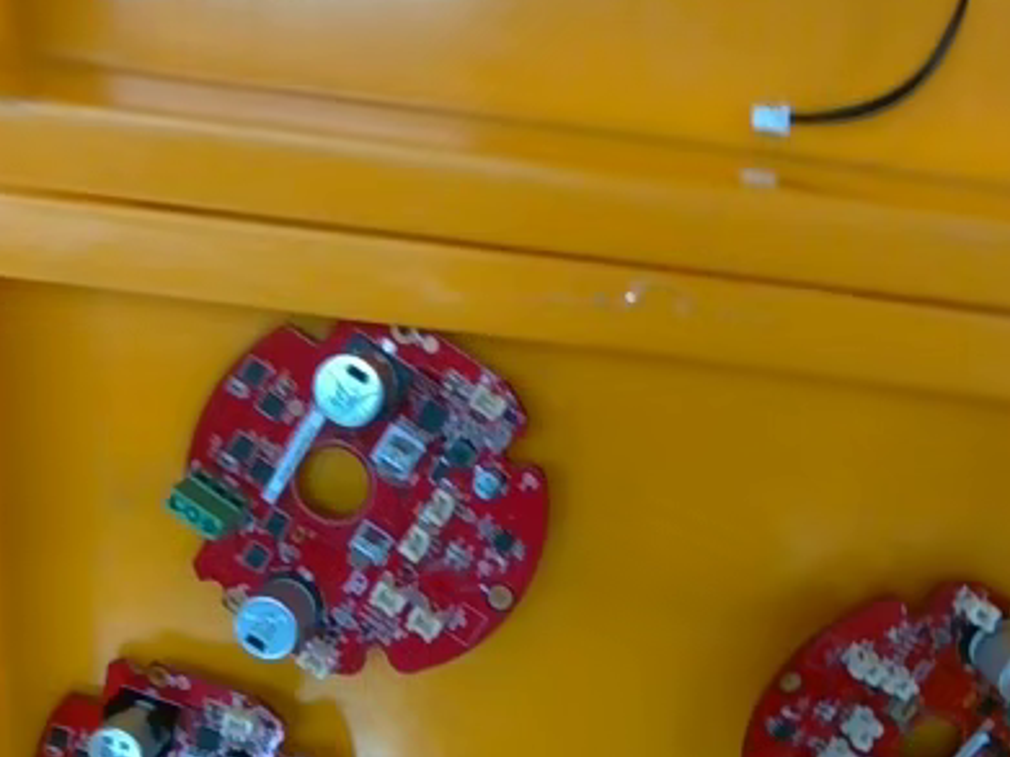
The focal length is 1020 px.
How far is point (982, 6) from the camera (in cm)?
22.2
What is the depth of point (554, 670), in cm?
27.7
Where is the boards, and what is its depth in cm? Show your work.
Pixel: (360, 492)
Edge pixels: (171, 508), (545, 489)
Size in pixels = sqrt((545 - 171)^2 + (508 - 489)^2) = 374 px
True size: about 9.1 cm
Distance = focal length * true size / size in pixels = 1020 * 9.1 / 374 = 24.8 cm
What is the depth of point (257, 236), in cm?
17.6
